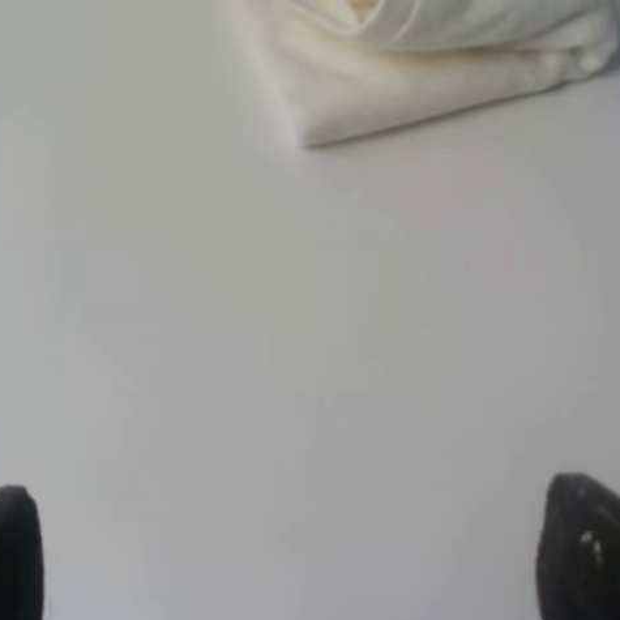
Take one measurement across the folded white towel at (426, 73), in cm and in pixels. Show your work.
Real span: about 20.1 cm
Edges: (263, 73), (594, 73)
Apparent span = 594 - 263 = 331 px
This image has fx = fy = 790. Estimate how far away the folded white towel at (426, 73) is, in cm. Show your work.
Depth = focal length * real span / apparent span = 790 * 20.1 / 331 = 48.0 cm
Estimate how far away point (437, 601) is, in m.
0.367
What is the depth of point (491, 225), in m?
0.453
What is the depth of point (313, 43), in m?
0.485
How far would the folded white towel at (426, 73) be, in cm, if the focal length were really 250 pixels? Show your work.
Depth = focal length * real span / apparent span = 250 * 20.1 / 331 = 15.2 cm
